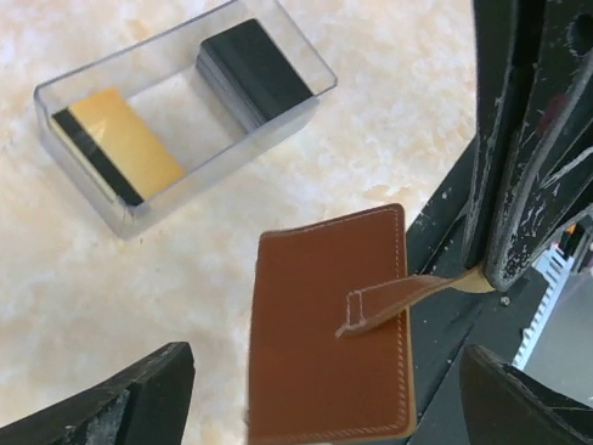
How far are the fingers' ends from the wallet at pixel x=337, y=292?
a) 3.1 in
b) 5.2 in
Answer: a
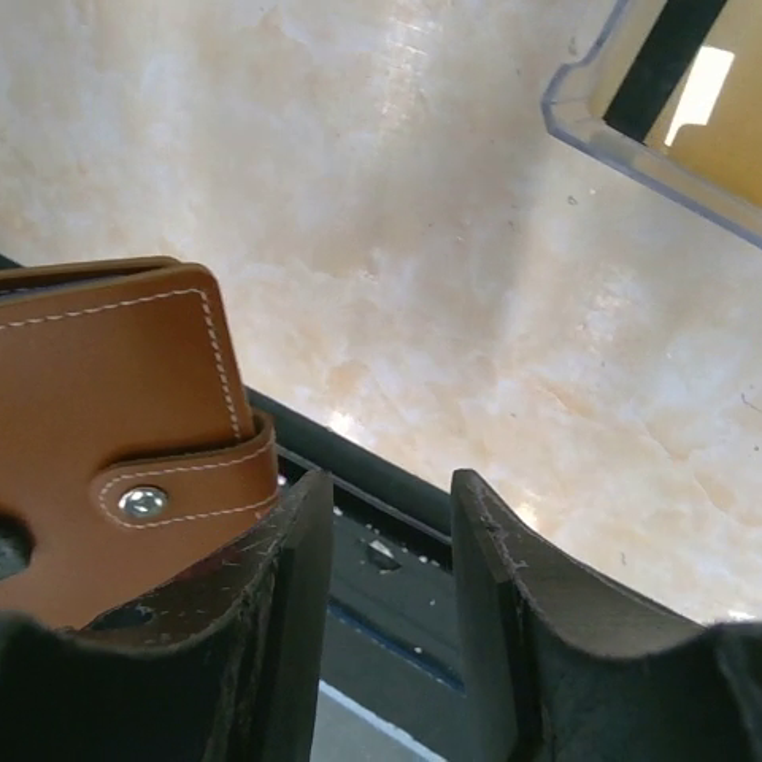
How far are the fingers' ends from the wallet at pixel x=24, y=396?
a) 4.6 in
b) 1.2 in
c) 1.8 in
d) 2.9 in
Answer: d
